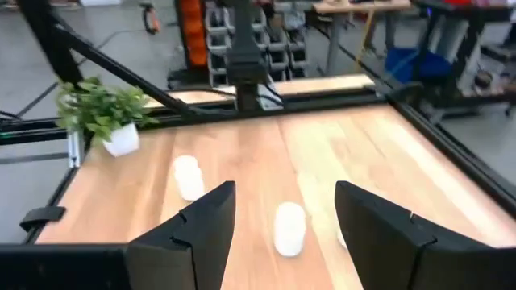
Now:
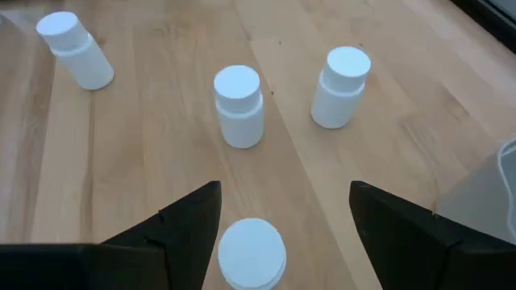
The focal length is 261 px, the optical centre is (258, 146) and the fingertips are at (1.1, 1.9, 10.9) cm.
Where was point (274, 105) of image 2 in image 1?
[311, 226]
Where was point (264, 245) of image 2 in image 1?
out of view
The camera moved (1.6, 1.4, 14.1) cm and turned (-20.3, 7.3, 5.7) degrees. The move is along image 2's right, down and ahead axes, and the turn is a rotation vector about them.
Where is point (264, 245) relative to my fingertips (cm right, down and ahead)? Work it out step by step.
Same point in image 1: out of view, so can't triangulate
Estimated depth ≈ 13.7 cm
Right of the camera = (x - centre x) × depth / focal length = (264 - 258) × 13.7 / 261 = 0.3 cm
Down from the camera = (y - centre y) × depth / focal length = (245 - 146) × 13.7 / 261 = 5.2 cm
From the fingertips = (right, down, depth) - fingertips = (0.3, 5.2, 13.7) - (1.1, 1.9, 10.9) = (-0.8, 3.3, 2.8) cm
If I closed now, would that point be between the fingertips? no
